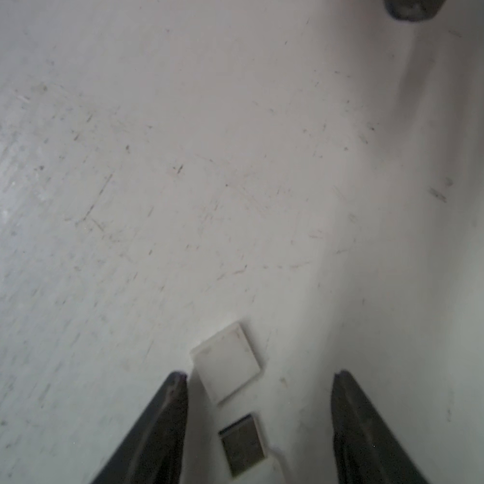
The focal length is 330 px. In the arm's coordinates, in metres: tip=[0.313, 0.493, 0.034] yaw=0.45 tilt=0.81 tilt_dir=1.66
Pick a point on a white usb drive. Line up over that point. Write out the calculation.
White usb drive: pixel (244, 447)
Going straight down, the gripper lands at: (249, 381)
Gap right in the image ≈ -0.001 m
Gap up in the image ≈ -0.018 m
Image right, in the arm's axes = (cos(yaw), sin(yaw)) = (cos(0.45), sin(0.45)) = (0.900, 0.435)
Image up, in the arm's axes = (-sin(yaw), cos(yaw)) = (-0.435, 0.900)
Move = gap right · image right + gap up · image up = -0.001 · (0.900, 0.435) + (-0.018) · (-0.435, 0.900) = (0.007, -0.017) m
Goal = tip + move = (0.313, 0.493) + (0.007, -0.017) = (0.320, 0.476) m
Length of the move = √(0.007² + (-0.017)²) = 0.018 m
Already lined up (within 0.02 m)? 0.018 < 0.02, so yes
